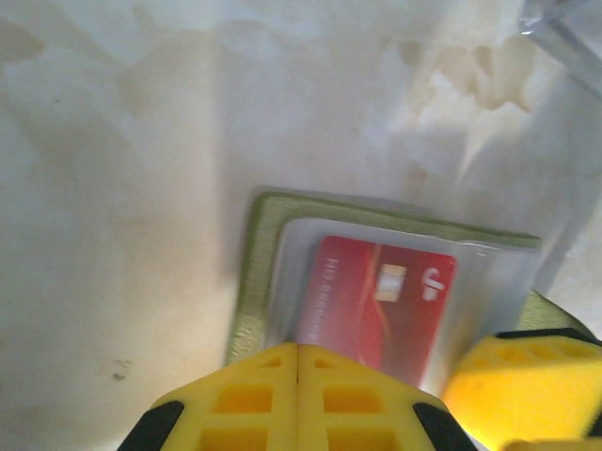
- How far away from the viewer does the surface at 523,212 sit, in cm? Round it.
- roughly 17 cm
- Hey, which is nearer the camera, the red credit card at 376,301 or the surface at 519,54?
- the red credit card at 376,301
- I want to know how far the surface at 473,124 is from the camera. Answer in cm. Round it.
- roughly 13 cm
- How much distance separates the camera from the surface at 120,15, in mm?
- roughly 66 mm
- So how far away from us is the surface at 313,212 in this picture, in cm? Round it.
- roughly 10 cm
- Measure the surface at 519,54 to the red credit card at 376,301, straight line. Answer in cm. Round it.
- roughly 11 cm
